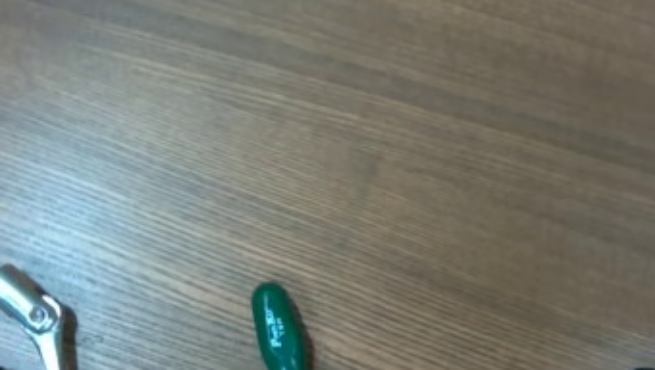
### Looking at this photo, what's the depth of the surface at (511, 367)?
11.0 in

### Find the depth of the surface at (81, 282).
10.8 in

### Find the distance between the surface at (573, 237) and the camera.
12.0 in

